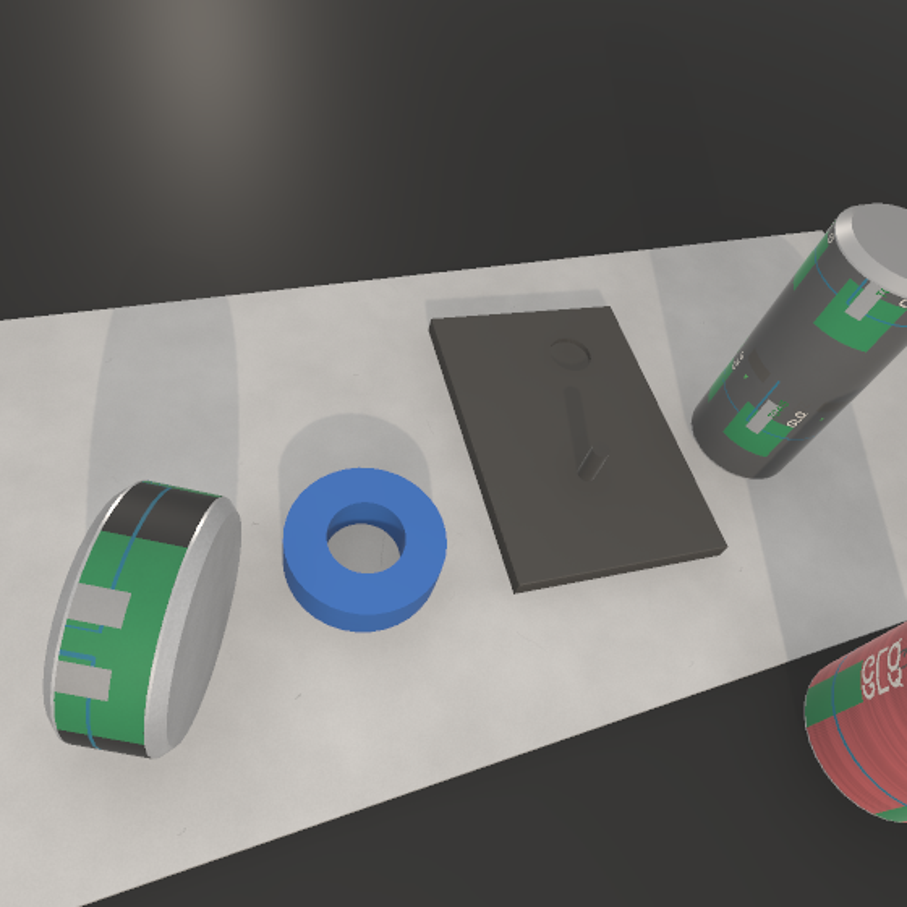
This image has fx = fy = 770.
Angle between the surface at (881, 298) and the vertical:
0°
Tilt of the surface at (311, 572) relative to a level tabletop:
0°
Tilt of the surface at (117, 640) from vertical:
58°
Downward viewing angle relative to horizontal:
55°
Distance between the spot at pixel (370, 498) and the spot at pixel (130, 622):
124 mm
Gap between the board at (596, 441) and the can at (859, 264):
14 mm
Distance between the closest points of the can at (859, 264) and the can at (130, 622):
228 mm
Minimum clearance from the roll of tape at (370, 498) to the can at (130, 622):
18 mm
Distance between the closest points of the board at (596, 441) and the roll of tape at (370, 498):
27 mm
